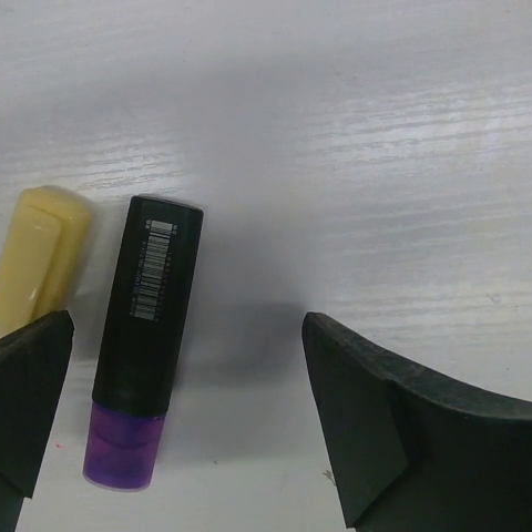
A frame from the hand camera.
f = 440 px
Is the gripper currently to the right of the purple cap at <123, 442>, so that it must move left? yes
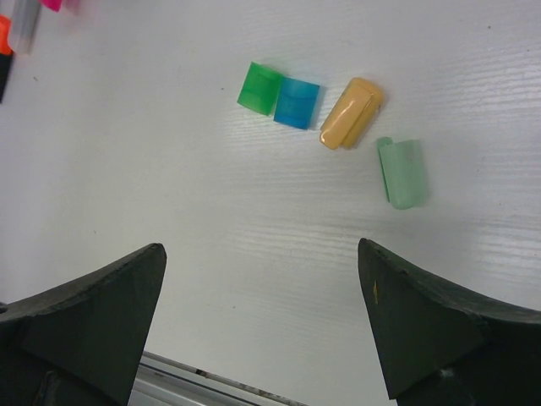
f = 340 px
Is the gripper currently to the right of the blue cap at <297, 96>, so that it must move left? no
